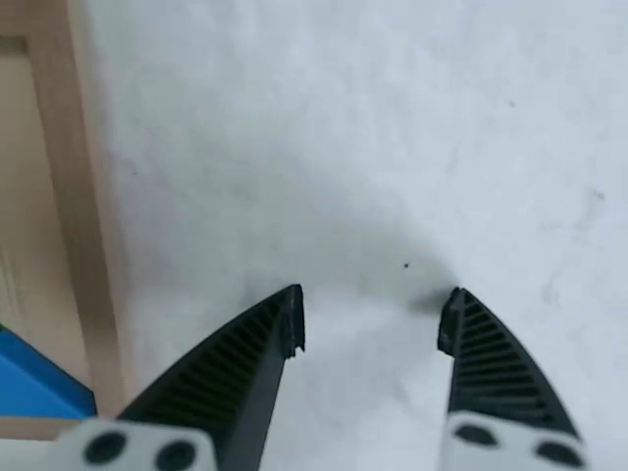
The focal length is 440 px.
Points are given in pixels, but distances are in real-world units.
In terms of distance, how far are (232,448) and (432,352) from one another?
3.16 inches

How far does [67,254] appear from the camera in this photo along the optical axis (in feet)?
0.42

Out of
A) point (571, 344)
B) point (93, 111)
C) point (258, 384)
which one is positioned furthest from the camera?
point (571, 344)

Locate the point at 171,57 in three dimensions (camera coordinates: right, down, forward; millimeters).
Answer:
(-38, -44, 110)

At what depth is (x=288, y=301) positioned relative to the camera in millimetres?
117

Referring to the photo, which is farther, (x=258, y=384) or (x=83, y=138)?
(x=83, y=138)

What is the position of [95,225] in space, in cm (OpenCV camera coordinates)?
(-6.4, -0.3, 12.4)

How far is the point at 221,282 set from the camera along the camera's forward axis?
133 millimetres

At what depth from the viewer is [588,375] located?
0.465ft

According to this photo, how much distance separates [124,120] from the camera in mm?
115

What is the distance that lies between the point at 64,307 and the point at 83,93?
6.3 cm

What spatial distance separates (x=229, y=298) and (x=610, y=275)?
0.11 m

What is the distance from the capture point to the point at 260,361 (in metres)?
0.10

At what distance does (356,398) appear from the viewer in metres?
0.15

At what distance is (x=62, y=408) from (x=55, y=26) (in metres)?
0.11

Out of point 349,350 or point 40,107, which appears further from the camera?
point 349,350

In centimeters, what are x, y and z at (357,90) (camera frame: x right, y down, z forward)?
(0.8, -3.7, 11.2)

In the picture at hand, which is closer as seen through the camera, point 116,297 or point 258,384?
point 258,384

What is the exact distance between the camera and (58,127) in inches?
4.47

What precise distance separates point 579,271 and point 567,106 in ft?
0.16

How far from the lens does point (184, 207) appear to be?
0.12 metres

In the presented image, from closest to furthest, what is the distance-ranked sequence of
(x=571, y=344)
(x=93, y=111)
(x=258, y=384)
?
(x=258, y=384) < (x=93, y=111) < (x=571, y=344)
